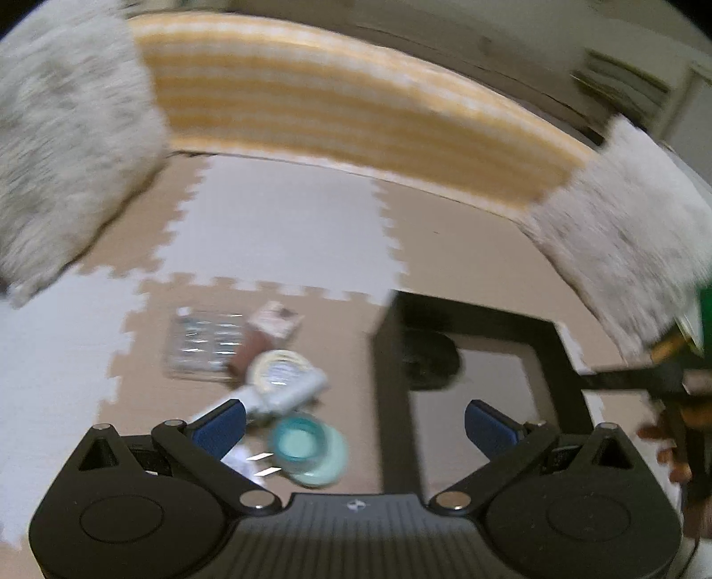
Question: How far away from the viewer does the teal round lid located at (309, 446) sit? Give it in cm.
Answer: 22 centimetres

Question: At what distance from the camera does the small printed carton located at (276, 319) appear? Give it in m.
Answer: 0.28 metres

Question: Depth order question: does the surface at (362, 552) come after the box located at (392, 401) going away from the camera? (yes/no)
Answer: no

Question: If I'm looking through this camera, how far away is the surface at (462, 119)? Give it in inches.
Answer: 17 inches

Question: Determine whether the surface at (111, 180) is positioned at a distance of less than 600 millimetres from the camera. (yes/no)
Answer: yes

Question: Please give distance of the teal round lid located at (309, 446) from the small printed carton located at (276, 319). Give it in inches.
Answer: 4 inches

